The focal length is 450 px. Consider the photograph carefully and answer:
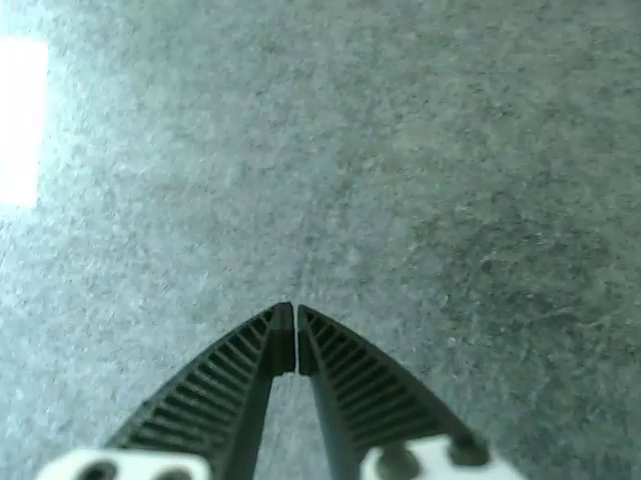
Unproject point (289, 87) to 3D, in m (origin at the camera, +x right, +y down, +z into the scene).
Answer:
(-0.014, -0.095, 0.292)

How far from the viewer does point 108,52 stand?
1.010ft

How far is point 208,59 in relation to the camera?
0.300 meters

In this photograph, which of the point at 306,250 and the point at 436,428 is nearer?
the point at 436,428

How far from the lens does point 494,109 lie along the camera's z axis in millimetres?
281

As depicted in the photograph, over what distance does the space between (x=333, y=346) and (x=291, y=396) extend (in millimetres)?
159

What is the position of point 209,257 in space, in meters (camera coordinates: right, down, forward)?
(-0.062, 0.013, 0.278)

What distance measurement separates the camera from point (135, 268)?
28.1 cm

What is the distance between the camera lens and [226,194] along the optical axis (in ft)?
0.932

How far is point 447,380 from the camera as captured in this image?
0.852 feet

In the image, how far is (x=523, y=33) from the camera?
0.935 feet

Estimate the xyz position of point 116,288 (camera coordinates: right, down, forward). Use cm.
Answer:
(-11.9, 3.2, 28.0)

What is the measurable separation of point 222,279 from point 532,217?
187mm

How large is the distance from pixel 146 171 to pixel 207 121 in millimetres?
50

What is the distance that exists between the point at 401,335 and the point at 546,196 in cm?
11.9

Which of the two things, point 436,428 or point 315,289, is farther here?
point 315,289

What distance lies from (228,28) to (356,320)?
0.206 metres

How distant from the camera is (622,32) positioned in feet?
0.920

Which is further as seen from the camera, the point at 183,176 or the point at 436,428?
the point at 183,176

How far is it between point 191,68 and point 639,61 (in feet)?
0.919

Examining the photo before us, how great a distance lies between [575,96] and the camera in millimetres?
277
